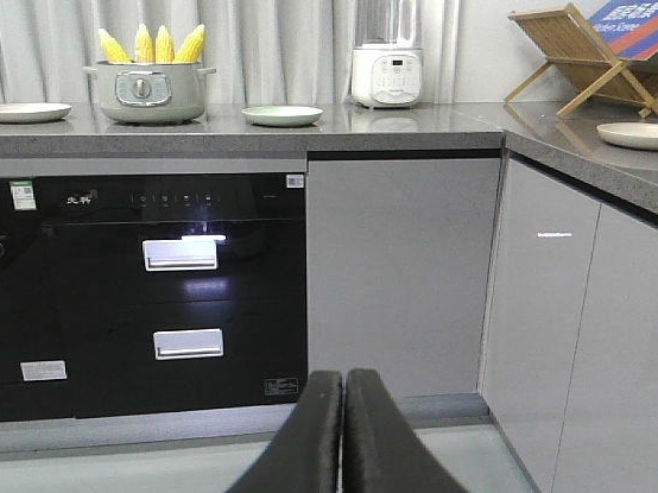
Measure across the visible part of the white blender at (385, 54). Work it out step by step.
Actual size ≈ 19.8 cm
Edges: (353, 54), (421, 54)
Apparent size = 421 - 353 = 68 px
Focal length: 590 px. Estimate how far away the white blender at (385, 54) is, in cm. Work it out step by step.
Distance = focal length * actual size / apparent size = 590 * 19.8 / 68 = 171.8 cm
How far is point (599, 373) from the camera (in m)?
1.025
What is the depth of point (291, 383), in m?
1.572
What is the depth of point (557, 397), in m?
1.182
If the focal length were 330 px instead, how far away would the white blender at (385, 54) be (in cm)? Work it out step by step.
Distance = focal length * actual size / apparent size = 330 * 19.8 / 68 = 96.1 cm
